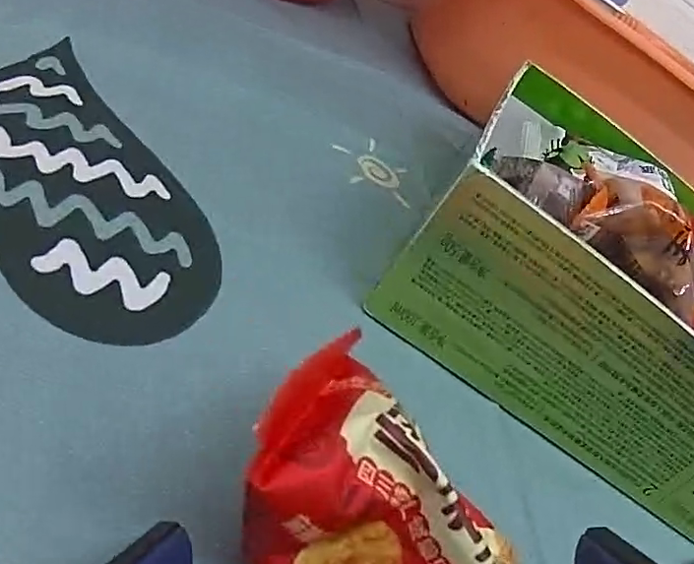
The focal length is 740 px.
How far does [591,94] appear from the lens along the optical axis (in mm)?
450

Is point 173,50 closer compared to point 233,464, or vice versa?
point 233,464

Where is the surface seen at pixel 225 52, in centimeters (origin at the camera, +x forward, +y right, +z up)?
(37.3, -6.4, 12.2)

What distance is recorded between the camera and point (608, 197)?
0.914 ft

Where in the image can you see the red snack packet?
(382, 539)

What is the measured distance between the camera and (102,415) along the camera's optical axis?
17.4 centimetres

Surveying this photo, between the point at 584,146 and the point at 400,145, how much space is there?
98 mm

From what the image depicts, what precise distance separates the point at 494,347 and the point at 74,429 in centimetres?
14.4

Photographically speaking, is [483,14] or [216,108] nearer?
[216,108]

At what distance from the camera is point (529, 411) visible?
0.26 metres

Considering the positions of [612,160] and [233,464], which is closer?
[233,464]

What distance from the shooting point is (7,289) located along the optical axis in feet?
0.61

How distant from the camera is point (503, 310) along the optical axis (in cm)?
24.1

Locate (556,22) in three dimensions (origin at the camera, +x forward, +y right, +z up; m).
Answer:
(0.421, 0.126, 0.163)

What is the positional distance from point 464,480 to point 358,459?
100 millimetres

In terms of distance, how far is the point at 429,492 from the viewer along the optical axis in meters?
0.14

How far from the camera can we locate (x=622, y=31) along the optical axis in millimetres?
400

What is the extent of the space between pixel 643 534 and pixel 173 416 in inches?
7.02
